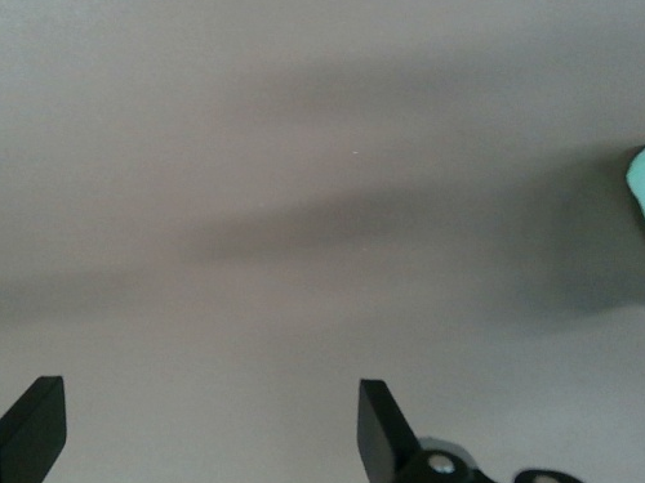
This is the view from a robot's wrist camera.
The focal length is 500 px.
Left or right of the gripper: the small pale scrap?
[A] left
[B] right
[B]
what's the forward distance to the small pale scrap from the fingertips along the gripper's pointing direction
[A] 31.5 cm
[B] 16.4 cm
[B]
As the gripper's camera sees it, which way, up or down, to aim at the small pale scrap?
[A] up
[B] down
[A]
